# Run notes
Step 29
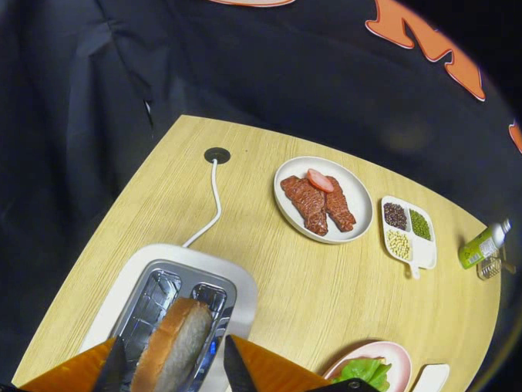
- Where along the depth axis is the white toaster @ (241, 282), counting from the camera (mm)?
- around 200 millimeters
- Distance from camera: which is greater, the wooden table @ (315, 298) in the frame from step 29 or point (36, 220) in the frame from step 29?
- point (36, 220) in the frame from step 29
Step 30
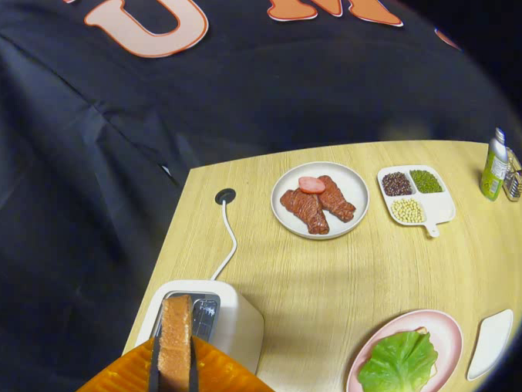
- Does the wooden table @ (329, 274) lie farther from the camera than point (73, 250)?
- no
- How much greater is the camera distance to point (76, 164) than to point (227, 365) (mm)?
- around 587 millimeters
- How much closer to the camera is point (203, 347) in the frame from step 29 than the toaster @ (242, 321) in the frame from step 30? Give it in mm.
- 96 millimeters
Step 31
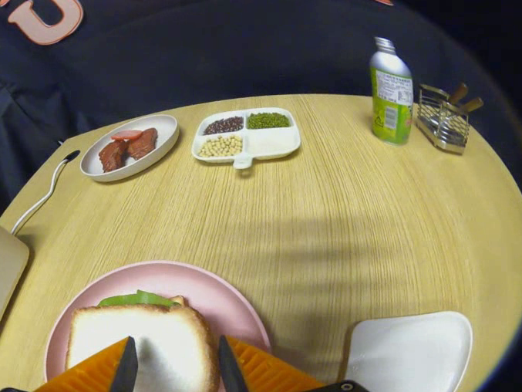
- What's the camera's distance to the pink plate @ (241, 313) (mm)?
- around 166 millimeters
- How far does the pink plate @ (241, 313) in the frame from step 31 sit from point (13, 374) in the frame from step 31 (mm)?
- around 299 millimeters
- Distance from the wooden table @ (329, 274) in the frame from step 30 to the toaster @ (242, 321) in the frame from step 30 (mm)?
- around 210 millimeters
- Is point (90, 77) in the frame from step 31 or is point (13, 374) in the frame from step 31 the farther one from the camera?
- point (90, 77) in the frame from step 31
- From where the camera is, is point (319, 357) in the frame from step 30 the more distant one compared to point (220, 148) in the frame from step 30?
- no
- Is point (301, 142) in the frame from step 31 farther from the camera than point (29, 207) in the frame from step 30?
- no
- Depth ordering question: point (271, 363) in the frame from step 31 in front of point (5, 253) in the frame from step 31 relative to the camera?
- yes
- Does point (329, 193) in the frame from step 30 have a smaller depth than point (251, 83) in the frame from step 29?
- yes
